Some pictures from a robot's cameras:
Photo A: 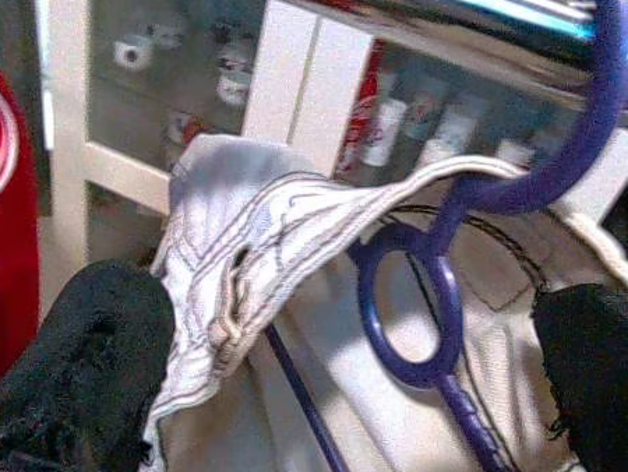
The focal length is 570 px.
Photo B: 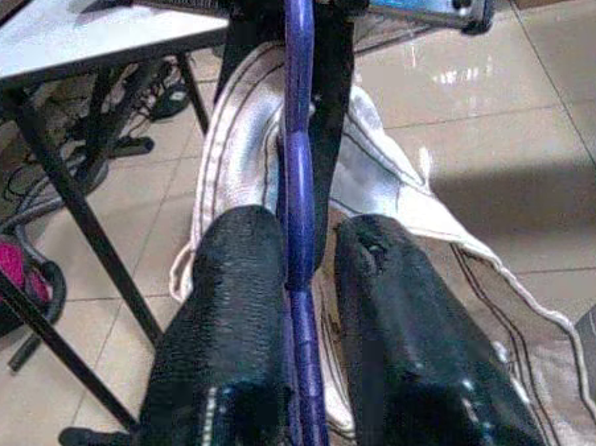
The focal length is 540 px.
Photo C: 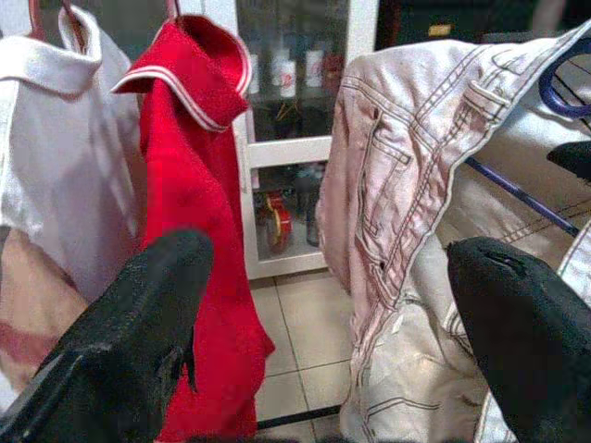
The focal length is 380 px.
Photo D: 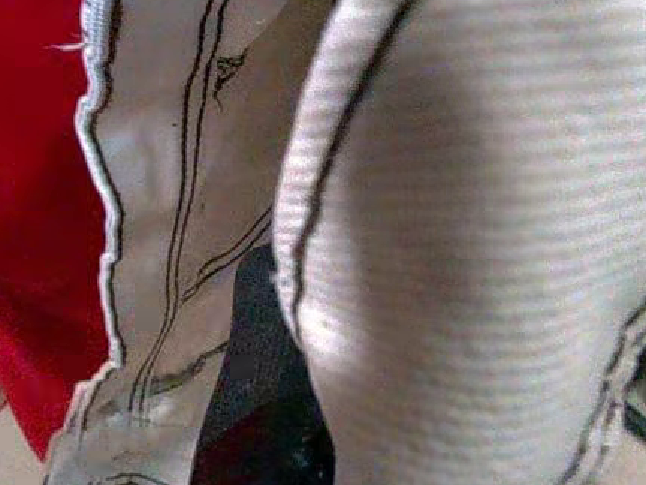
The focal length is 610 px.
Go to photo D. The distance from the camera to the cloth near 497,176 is 2.3 inches.
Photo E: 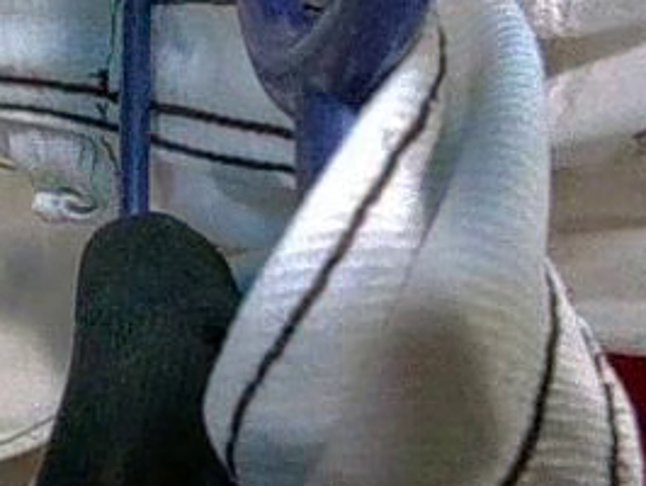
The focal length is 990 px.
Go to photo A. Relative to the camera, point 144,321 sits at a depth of 3.4 inches.
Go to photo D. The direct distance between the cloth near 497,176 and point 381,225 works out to 0.5 inches.
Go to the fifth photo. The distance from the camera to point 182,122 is 5.0 inches.
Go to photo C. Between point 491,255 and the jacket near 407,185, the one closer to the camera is point 491,255.
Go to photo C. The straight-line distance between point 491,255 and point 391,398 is 13.1 inches.
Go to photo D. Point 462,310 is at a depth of 2.4 inches.
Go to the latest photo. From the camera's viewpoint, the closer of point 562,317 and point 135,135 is point 562,317.
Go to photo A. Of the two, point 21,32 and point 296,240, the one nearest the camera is point 296,240.
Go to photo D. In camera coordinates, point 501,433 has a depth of 2.6 inches.
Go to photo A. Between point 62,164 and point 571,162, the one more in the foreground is point 571,162.
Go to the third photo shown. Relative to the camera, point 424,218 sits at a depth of 11.6 inches.
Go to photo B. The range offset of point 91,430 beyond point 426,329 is 35.1 inches.
